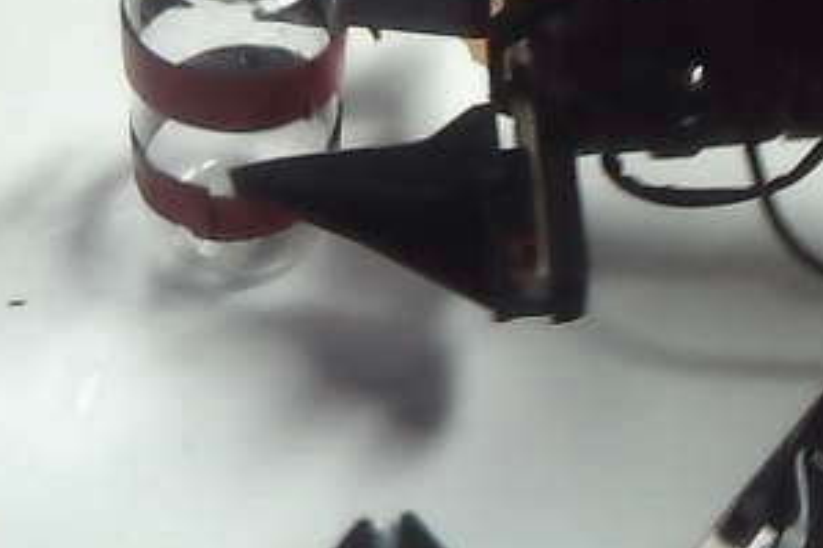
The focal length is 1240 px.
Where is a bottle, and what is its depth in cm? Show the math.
Pixel: (232, 31)
Opposite edges: (127, 70), (342, 70)
Size in pixels = 342 - 127 = 215 px
True size ≈ 5.9 cm
Distance from the camera = focal length · true size / size in pixels = 1240 · 5.9 / 215 = 34.0 cm
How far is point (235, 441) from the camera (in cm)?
37.4
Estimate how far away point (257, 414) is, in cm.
38.0
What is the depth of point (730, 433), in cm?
39.5
